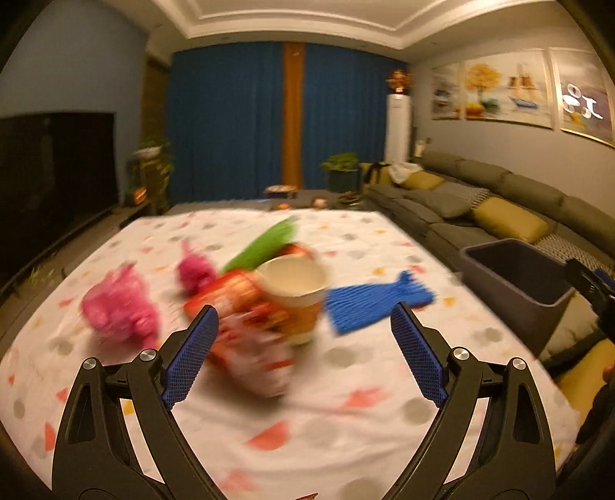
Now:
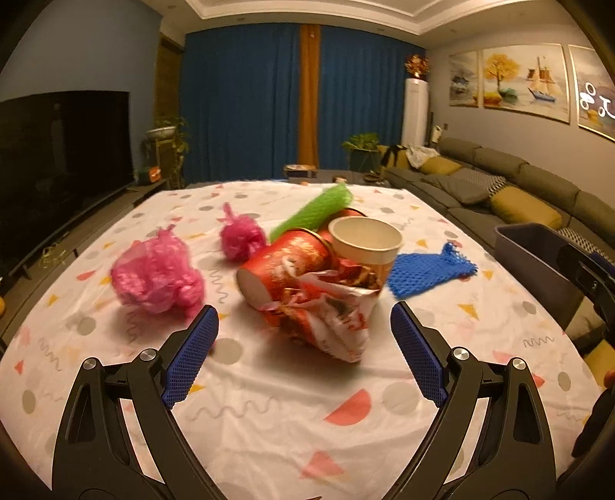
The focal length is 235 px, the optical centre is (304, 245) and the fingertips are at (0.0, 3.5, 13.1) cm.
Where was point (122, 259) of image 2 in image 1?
[90, 294]
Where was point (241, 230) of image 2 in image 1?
[192, 268]
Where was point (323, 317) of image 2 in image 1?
[243, 355]
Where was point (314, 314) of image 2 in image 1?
[236, 351]
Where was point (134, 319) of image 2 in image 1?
[103, 345]
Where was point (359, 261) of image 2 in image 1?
[280, 304]
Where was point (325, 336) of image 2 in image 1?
[243, 372]
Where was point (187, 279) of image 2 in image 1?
[143, 313]
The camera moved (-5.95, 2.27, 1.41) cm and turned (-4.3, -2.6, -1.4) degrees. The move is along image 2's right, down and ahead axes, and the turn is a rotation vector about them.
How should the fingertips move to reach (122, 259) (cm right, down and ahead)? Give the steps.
Same point in image 1: (90, 294)
Lens distortion: too large to triangulate
Depth by eye: about 17.7 cm
Right of the camera: about -17.7 cm
Down from the camera: about 1.4 cm
From the fingertips = (right, down, depth) - fingertips = (-17.7, 1.4, 17.7) - (0.0, 3.5, 13.1) = (-17.7, -2.1, 4.6) cm
Between the fingers? no
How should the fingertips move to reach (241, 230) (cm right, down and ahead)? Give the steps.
Same point in image 1: (192, 268)
Lens distortion: too large to triangulate
Depth by eye: about 29.1 cm
Right of the camera: about -8.0 cm
Down from the camera: about -1.8 cm
From the fingertips = (right, down, depth) - fingertips = (-8.0, -1.8, 29.1) - (0.0, 3.5, 13.1) = (-8.0, -5.3, 16.0) cm
Between the fingers? no
